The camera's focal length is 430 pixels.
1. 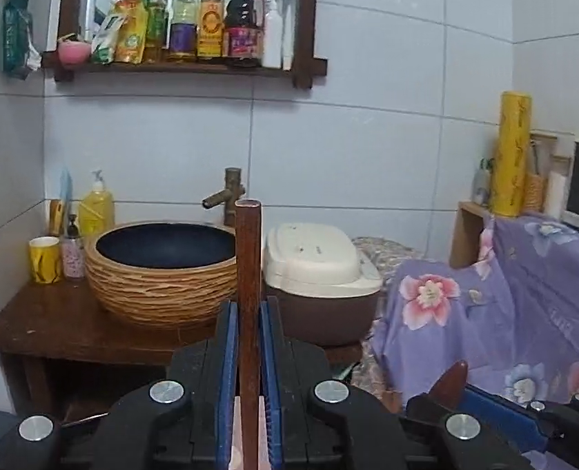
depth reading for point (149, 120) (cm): 107.1
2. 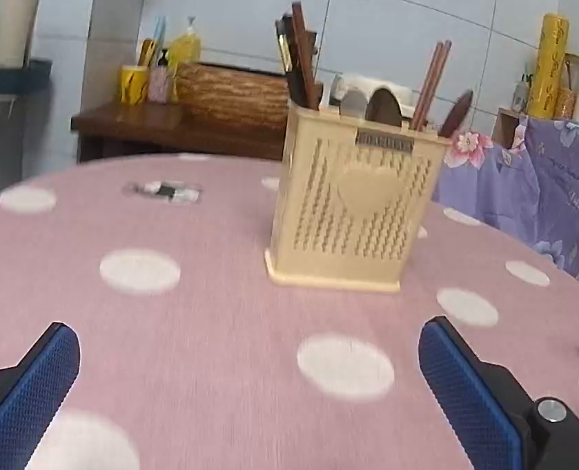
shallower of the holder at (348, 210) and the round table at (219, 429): round table
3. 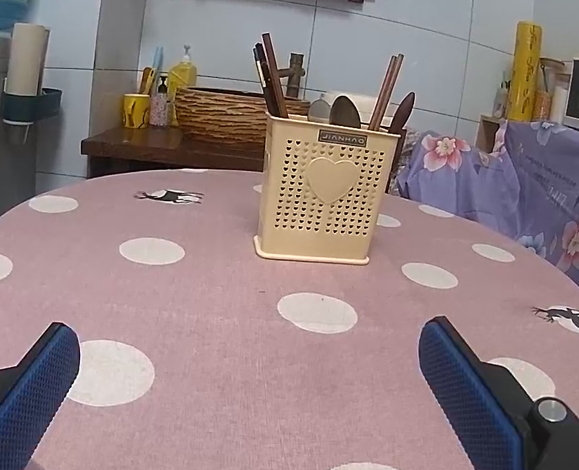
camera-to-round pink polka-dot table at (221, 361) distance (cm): 28.7
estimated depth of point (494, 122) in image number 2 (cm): 139.4
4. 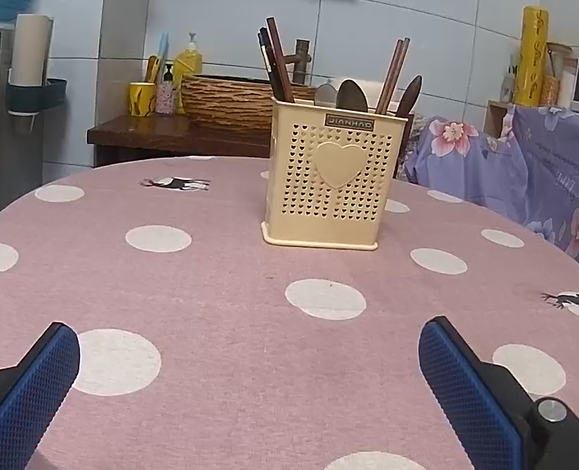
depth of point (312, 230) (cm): 46.8
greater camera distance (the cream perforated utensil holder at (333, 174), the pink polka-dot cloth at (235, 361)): cream perforated utensil holder
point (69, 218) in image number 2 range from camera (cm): 40.5
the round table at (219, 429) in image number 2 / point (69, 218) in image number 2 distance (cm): 29.8
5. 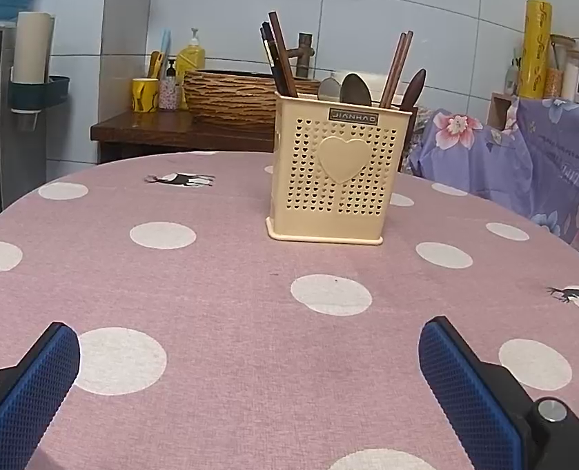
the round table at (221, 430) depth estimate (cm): 21.5
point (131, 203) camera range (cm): 50.9
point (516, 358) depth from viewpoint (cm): 29.9
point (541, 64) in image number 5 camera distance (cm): 116.5
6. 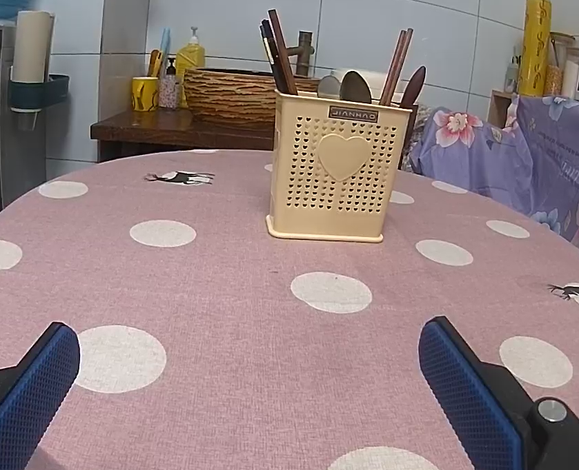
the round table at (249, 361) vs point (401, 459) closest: point (401, 459)
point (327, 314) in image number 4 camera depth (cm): 34.8
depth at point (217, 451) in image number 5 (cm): 20.0
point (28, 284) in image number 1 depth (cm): 92.8
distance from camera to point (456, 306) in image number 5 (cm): 36.9
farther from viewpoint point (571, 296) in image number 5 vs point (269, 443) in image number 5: point (571, 296) in image number 5
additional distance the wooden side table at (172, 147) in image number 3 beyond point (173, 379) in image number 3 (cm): 73.7
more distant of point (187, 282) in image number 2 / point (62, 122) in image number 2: point (62, 122) in image number 2
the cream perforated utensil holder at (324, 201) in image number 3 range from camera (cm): 45.4
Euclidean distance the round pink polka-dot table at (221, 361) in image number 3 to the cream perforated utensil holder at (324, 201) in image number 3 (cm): 22.6
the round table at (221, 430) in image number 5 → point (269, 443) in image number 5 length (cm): 2.7
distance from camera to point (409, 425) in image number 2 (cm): 24.6
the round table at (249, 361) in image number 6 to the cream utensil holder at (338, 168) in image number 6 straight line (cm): 23.9
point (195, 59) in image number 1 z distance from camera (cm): 98.0
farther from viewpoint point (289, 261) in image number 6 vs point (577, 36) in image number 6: point (577, 36) in image number 6
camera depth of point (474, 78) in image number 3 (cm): 142.2
